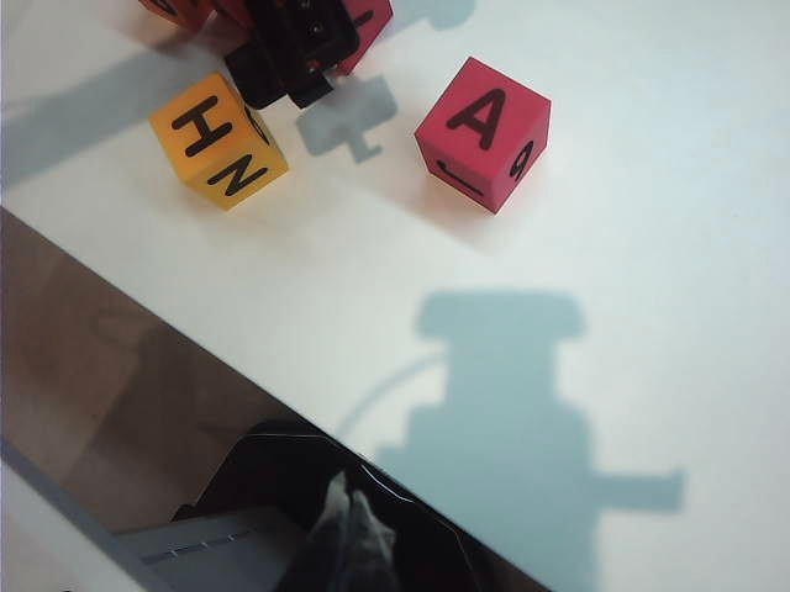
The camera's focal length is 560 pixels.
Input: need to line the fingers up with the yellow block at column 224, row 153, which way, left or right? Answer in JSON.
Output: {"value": "left"}
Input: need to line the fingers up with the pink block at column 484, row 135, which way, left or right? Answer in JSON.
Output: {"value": "right"}
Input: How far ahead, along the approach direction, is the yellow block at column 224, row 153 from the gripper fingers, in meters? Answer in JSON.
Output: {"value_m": 0.244}
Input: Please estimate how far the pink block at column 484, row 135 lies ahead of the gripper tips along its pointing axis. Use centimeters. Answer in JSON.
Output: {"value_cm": 22.3}
